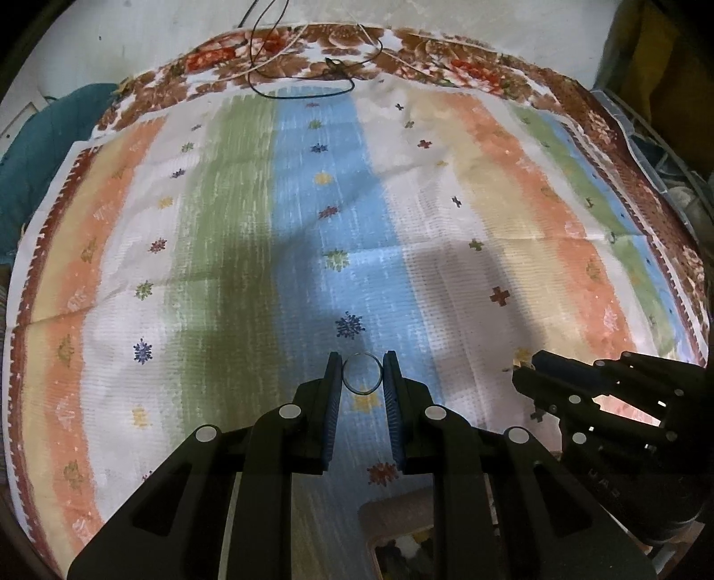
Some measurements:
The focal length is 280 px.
Estimate the distance that separates point x=508, y=377 and the striped cloth seen at x=223, y=232. Answer: 0.295 m
Point x=173, y=402 and point x=174, y=121: distance? Answer: 0.464 m
Which object lies further away from the lens, point x=181, y=108 or point x=129, y=241? Answer: point x=181, y=108
Farther one, point x=173, y=406 or the striped cloth seen at x=223, y=232? Answer: the striped cloth seen at x=223, y=232
In the actual world, point x=129, y=241 is how far from point x=493, y=259? Answer: 0.400 m
Depth estimate for point x=508, y=377, please. Answer: 0.203 m
